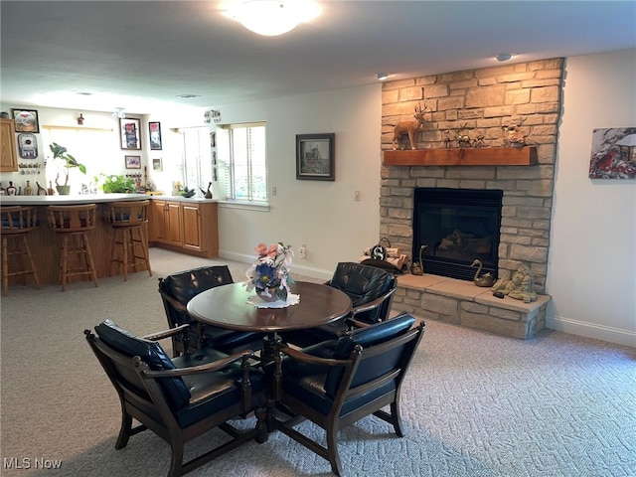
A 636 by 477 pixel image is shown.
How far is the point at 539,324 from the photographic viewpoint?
13.6 ft

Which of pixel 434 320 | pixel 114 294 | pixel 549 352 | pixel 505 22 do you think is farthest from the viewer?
pixel 114 294

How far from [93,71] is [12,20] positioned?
1539 mm

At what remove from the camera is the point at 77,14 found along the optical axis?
2.74 m

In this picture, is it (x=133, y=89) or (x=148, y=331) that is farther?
(x=133, y=89)

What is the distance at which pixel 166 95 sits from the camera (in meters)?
5.99

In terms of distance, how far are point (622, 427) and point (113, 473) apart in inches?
111

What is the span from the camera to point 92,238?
6012 millimetres

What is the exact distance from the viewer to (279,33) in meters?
2.70

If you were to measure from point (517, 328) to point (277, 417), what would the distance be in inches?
91.8

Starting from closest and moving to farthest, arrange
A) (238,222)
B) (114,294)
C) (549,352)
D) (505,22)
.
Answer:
(505,22) < (549,352) < (114,294) < (238,222)

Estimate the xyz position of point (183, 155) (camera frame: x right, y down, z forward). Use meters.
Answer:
(-2.42, -1.49, 8.16)

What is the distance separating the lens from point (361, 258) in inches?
203

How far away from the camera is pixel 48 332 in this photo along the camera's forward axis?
4129 millimetres

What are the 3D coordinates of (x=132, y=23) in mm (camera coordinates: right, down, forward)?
(-1186, -1377, 2908)

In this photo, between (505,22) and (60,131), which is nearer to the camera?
(505,22)

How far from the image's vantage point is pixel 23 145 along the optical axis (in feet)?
23.1

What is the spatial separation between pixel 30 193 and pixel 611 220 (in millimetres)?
7718

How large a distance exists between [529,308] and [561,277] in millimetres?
587

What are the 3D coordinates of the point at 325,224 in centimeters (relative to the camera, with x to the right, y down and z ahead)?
(10, -19, 598)

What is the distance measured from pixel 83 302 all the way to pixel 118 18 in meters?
3.33

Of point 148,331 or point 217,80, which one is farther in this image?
point 217,80

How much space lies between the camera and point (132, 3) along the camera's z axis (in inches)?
101
